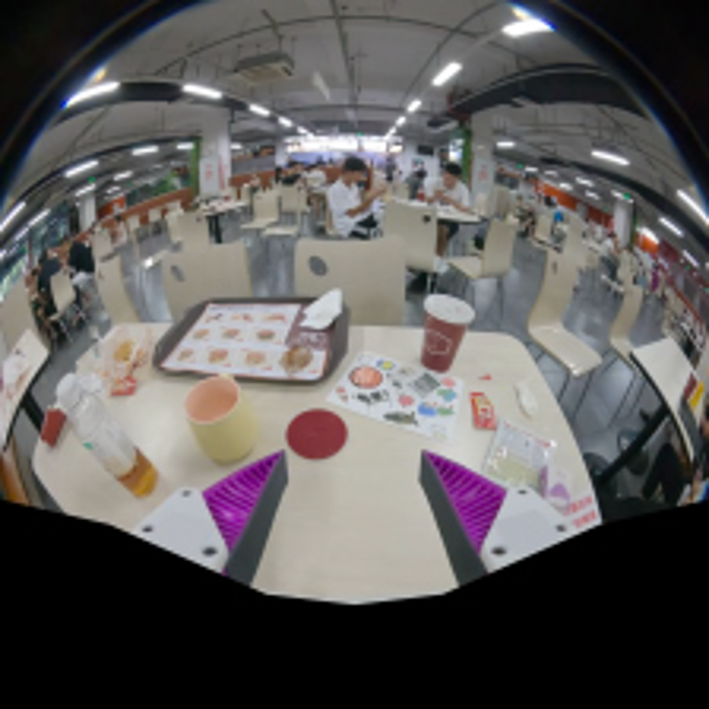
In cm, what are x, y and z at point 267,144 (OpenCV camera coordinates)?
(-233.0, -558.1, 547.4)

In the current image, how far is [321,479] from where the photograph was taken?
0.34 m

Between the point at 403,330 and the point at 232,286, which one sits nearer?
the point at 403,330

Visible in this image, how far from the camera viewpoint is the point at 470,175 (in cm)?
518.8

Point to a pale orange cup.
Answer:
(216, 416)

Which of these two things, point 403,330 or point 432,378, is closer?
point 432,378

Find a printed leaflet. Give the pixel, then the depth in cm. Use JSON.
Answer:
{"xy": [403, 394], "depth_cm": 46.6}

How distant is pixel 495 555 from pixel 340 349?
47.1 cm

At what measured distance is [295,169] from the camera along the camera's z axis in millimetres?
3936

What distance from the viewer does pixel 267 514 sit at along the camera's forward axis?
0.328ft

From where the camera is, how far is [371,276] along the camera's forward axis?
854 millimetres

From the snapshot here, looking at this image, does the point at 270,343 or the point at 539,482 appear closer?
the point at 539,482

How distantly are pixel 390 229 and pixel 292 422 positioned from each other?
5.250 ft

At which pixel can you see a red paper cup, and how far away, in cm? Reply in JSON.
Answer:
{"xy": [444, 333], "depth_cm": 45.3}

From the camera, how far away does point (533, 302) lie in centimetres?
269.3

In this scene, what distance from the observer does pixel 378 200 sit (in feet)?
7.69

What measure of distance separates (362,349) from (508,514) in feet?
1.61

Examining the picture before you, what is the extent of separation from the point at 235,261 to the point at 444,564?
36.56 inches

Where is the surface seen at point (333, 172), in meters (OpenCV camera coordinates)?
(-0.479, -4.128, 5.323)

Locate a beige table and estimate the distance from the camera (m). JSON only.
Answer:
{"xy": [356, 523], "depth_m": 0.289}

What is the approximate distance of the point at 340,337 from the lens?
547 millimetres
